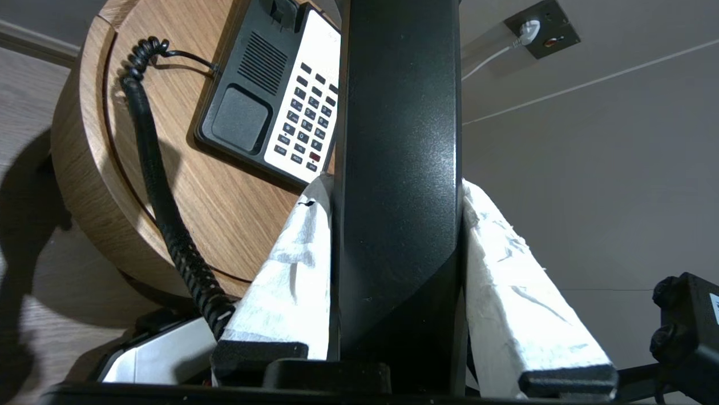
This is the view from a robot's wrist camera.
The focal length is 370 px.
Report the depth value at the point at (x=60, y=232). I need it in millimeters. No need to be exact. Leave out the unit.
753
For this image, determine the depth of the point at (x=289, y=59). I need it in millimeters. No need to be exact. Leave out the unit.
415
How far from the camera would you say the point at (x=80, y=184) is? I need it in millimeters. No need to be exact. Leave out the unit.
322
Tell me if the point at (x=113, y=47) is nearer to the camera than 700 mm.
Yep
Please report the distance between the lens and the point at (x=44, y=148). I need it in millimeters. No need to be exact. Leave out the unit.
739
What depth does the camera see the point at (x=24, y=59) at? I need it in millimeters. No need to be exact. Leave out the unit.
727
